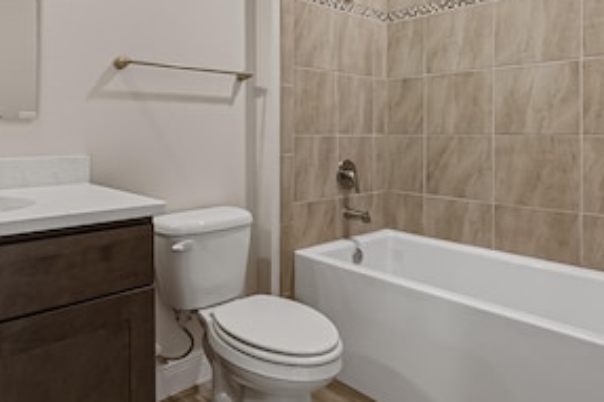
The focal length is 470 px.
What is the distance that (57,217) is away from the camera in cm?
100

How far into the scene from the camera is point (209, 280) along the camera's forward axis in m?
1.72

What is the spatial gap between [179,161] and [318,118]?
2.45ft

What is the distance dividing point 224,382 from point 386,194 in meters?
1.38

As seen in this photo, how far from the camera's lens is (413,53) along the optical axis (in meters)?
2.53

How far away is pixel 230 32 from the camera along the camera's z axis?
196cm

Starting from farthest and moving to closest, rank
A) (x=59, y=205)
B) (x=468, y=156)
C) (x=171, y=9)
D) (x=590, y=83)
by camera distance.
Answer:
(x=468, y=156), (x=590, y=83), (x=171, y=9), (x=59, y=205)

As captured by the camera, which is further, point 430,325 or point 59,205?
point 430,325

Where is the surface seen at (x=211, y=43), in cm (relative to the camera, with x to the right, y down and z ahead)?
(-40, -68, 189)

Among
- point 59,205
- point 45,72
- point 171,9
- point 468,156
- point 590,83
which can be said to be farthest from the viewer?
point 468,156

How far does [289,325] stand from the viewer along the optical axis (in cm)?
162

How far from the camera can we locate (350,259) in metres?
2.39

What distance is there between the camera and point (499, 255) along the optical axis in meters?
2.37

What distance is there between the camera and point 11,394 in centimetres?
99

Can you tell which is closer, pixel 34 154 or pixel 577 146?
pixel 34 154

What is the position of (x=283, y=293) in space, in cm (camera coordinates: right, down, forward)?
(-12, 39, 224)

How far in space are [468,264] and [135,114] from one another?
1.69 meters

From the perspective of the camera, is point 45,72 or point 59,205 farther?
point 45,72

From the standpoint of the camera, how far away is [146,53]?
1664 mm

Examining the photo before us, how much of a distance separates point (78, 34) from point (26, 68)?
0.22 meters

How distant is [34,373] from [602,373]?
149 cm

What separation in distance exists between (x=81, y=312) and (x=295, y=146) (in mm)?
1305

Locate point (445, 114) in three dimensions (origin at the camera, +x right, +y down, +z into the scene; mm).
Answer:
(672, -460, 2469)
